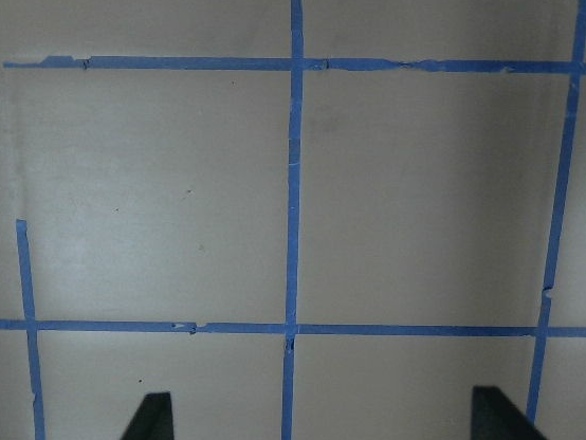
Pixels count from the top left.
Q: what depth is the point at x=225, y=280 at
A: 45.4 centimeters from the camera.
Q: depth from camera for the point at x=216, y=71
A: Roughly 41.6 centimeters.
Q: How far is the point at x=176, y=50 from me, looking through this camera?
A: About 41.2 centimeters from the camera.
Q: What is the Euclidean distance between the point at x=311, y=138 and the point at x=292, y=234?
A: I'd say 8.8 centimeters.
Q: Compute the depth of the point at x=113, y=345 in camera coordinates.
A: Approximately 46.5 centimeters.
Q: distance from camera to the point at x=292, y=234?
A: Maybe 44.6 centimeters.
